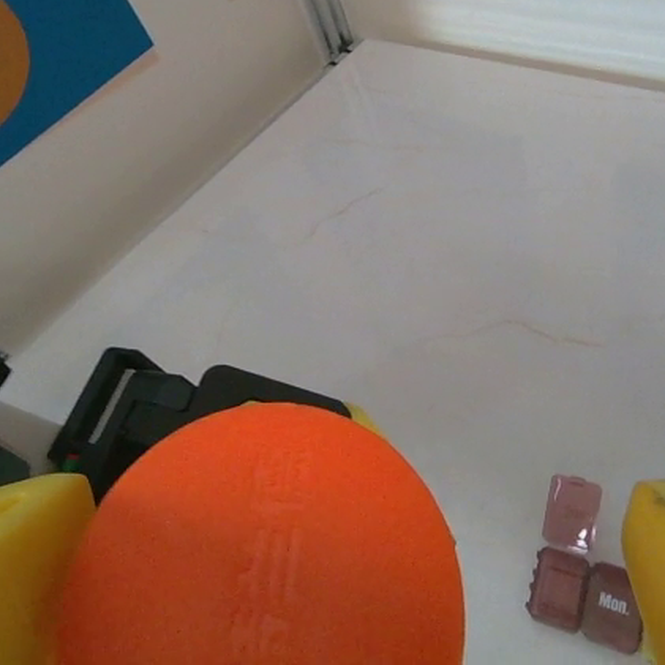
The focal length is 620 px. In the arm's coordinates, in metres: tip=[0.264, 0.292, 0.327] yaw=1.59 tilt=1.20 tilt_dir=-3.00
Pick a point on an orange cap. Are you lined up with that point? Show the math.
Orange cap: at (259, 539)
Where the gripper would land if lowered vertically: (359, 507)
Error right in the image ≈ -0.006 m
Error up in the image ≈ -0.010 m
Image right, in the arm's axes = (cos(yaw), sin(yaw)) = (cos(1.59), sin(1.59)) = (-0.019, 1.000)
Image up, in the arm's axes = (-sin(yaw), cos(yaw)) = (-1.000, -0.019)
Move = error right * image right + error up * image up = -0.006 * (-0.019, 1.000) + (-0.010) * (-1.000, -0.019) = (0.010, -0.006) m
Goal = tip + move = (0.264, 0.292) + (0.010, -0.006) = (0.274, 0.286) m
Length of the move = sqrt(0.010^2 + (-0.006)^2) = 0.012 m
Lined up (within 0.02 m)? 0.012 < 0.02, so yes
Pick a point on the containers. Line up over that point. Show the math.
Containers: at (585, 588)
Where the gripper would land if lowered vertically: (359, 507)
Error right in the image ≈ 0.042 m
Error up in the image ≈ 0.060 m, ignoring height (the point only appears below the landing spot because of the viewpoint)
Image right, in the arm's axes = (cos(yaw), sin(yaw)) = (cos(1.59), sin(1.59)) = (-0.019, 1.000)
Image up, in the arm's axes = (-sin(yaw), cos(yaw)) = (-1.000, -0.019)
Move = error right * image right + error up * image up = 0.042 * (-0.019, 1.000) + 0.060 * (-1.000, -0.019) = (-0.061, 0.041) m
Goal = tip + move = (0.264, 0.292) + (-0.061, 0.041) = (0.203, 0.333) m
Length of the move = sqrt((-0.061)^2 + 0.041^2) = 0.073 m
Lined up already (within 0.02 m)? 0.073 >= 0.02, so no
